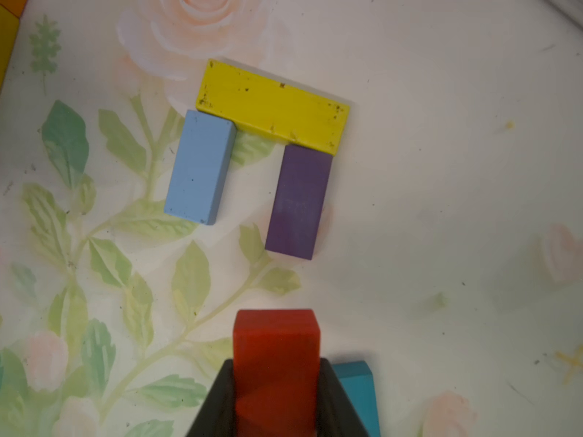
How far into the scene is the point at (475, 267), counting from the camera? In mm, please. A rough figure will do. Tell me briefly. The depth is 172 millimeters.
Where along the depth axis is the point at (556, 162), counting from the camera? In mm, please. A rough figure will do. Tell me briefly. About 175 millimeters from the camera.
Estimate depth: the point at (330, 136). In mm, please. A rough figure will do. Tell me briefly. The camera is 155 millimeters from the point at (330, 136).
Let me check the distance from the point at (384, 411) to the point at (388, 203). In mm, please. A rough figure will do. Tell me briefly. I'd say 132 millimeters.
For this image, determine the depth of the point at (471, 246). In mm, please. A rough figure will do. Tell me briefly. About 172 millimeters from the camera.
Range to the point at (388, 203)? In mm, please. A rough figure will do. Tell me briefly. Roughly 170 millimeters from the viewpoint.
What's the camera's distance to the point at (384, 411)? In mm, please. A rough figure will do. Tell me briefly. About 168 millimeters.
